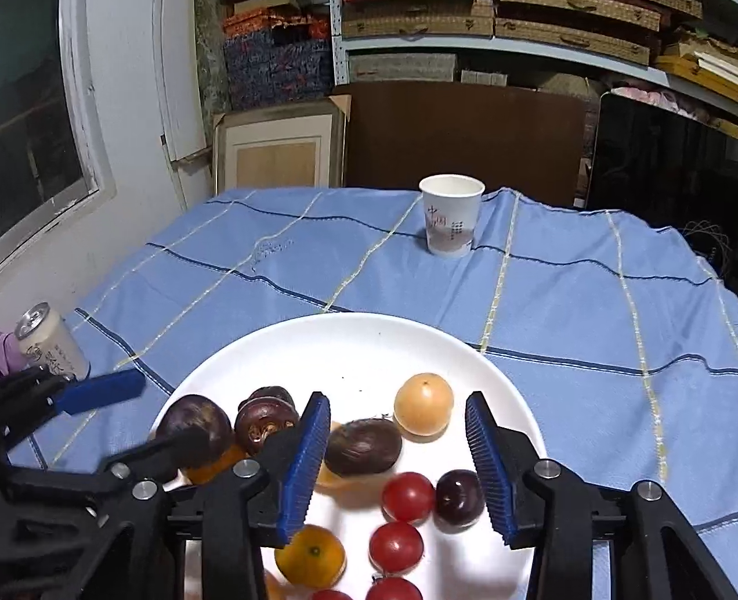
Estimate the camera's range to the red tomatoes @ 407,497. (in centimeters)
16.5 cm.
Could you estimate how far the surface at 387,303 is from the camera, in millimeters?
354 mm.
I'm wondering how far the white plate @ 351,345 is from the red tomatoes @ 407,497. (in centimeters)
13.6 cm.
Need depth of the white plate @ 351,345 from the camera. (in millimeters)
279 mm.
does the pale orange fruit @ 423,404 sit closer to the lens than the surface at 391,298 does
Yes.
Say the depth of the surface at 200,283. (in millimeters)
411 mm.
